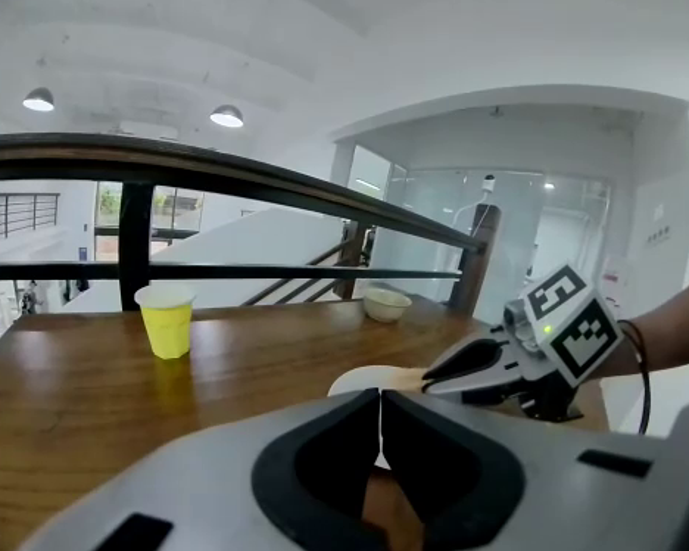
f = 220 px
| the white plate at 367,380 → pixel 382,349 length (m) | 0.1 |
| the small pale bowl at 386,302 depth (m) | 0.5 |
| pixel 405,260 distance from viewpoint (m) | 3.7 |
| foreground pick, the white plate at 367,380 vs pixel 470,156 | white plate at 367,380 |
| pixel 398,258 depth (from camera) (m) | 3.8 |
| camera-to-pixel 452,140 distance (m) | 2.9 |
